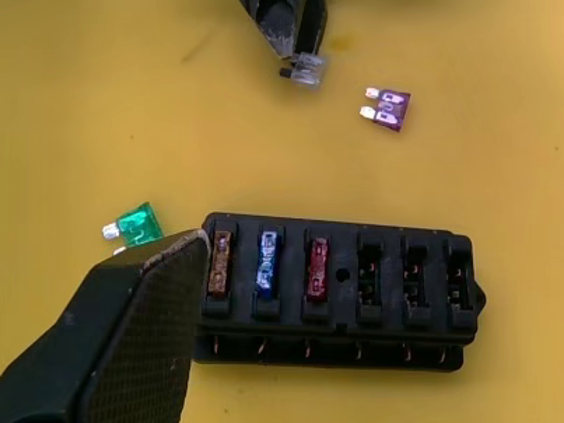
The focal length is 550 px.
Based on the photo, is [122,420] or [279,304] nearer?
[122,420]

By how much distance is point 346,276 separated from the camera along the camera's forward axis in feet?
0.571

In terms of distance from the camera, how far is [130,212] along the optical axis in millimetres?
197

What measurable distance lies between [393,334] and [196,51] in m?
0.137

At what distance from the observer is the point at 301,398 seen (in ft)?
0.596

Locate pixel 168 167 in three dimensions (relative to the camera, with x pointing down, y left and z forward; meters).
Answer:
(-0.016, 0.041, 0.208)

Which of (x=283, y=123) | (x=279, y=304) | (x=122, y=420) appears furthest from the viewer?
(x=283, y=123)

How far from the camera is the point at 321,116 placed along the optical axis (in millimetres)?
221

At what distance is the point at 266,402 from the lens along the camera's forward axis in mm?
180

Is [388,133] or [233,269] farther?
[388,133]

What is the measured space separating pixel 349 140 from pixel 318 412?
0.102m

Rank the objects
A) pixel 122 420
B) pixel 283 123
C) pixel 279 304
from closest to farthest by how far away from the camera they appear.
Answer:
pixel 122 420 < pixel 279 304 < pixel 283 123

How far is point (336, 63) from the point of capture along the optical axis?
0.757 ft

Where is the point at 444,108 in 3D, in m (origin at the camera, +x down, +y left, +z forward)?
(-0.044, -0.070, 0.227)

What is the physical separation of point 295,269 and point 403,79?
4.21 inches

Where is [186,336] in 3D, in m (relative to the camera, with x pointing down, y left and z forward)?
(0.021, 0.015, 0.093)

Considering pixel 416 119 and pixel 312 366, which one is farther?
pixel 416 119

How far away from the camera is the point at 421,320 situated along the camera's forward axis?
164mm

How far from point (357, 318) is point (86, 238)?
0.320ft

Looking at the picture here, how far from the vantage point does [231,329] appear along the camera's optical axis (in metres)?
0.167

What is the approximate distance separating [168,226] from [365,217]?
0.237 ft

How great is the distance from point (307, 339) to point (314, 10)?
0.140 metres

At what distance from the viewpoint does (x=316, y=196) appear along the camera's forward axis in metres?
0.209
